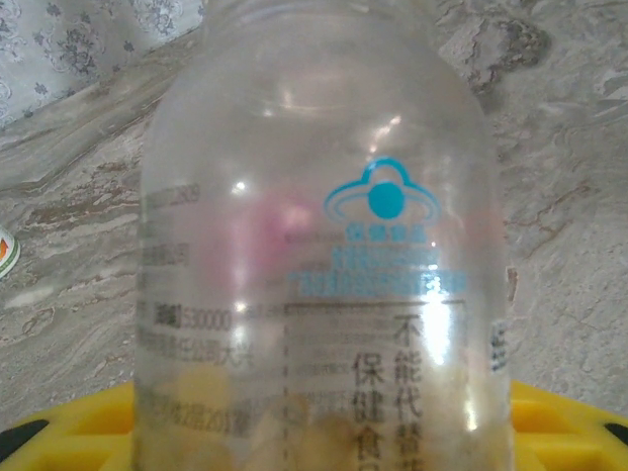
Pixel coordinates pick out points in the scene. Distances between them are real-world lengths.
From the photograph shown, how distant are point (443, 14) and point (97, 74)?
43.3 centimetres

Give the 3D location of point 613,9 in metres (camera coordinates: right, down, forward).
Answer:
(0.332, -0.251, 0.433)

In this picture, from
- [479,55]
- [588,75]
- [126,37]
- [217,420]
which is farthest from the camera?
[126,37]

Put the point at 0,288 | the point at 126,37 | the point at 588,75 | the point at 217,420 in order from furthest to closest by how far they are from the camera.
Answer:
the point at 126,37 → the point at 588,75 → the point at 0,288 → the point at 217,420

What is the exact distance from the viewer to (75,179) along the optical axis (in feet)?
1.183

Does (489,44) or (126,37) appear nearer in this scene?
(489,44)

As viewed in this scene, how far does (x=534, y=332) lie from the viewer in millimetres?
216

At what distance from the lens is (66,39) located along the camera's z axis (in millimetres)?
452

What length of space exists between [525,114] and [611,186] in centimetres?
9.7

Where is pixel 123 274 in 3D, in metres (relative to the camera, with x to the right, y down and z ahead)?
(-0.135, 0.028, 0.281)

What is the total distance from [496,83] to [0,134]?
51.9cm

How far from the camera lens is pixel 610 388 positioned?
19.3cm

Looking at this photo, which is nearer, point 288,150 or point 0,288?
point 288,150

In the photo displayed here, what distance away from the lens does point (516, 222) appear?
265 millimetres

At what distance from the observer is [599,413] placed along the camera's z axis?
6.5 centimetres

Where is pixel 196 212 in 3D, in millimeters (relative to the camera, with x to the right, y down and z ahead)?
(-16, -3, 54)

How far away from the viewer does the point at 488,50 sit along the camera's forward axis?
412 mm

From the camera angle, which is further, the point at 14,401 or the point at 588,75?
the point at 588,75

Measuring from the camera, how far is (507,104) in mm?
349

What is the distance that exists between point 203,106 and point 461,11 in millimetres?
527

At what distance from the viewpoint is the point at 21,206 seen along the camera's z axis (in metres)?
0.346

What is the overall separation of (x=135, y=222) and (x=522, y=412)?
30.6 cm

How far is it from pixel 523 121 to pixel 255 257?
1.148ft
